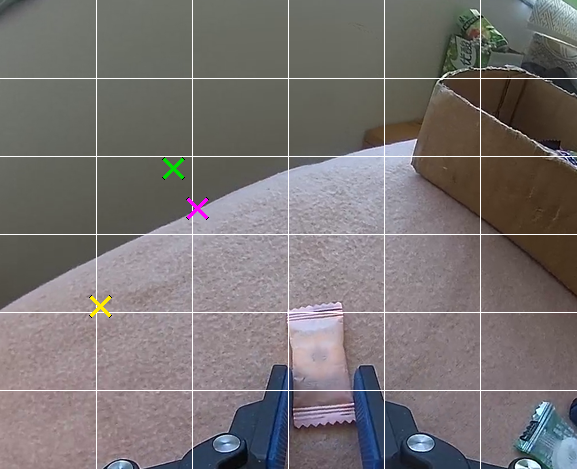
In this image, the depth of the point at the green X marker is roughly 568 mm.
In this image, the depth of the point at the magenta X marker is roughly 648 mm.
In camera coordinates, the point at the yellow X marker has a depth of 143 mm.
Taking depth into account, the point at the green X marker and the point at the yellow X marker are 462 mm apart.
